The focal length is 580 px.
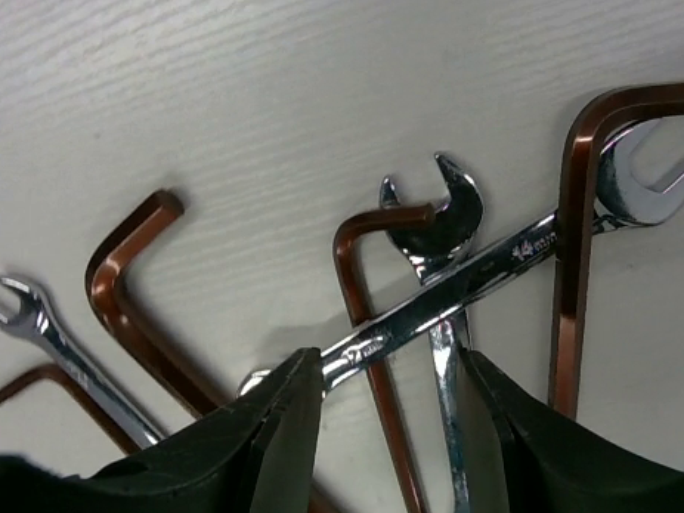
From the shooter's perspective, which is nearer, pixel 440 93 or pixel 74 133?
pixel 440 93

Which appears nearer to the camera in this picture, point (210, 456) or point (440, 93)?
point (210, 456)

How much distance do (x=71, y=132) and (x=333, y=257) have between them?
83 mm

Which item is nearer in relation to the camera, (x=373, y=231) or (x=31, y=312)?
(x=373, y=231)

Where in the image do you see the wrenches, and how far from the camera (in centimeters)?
[503, 266], 16.1 centimeters

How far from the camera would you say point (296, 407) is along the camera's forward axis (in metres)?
0.107

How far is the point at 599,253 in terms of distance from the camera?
0.525ft

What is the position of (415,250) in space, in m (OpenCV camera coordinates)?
(0.021, -0.002, 0.165)

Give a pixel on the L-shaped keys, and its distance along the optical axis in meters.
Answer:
(566, 328), 0.162 meters

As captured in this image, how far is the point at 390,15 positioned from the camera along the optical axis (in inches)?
5.91

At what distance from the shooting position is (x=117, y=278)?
18.2 centimetres

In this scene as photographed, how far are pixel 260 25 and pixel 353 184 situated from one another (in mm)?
48

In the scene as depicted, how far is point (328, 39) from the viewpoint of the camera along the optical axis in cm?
15.5

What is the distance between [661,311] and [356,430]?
0.102 m

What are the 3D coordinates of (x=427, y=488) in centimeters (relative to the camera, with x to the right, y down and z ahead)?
(2.9, 8.0, 19.4)

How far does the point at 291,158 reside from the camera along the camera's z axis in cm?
16.6

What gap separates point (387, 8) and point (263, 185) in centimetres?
5.8

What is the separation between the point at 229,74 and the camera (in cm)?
16.2

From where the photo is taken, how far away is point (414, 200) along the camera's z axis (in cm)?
16.4
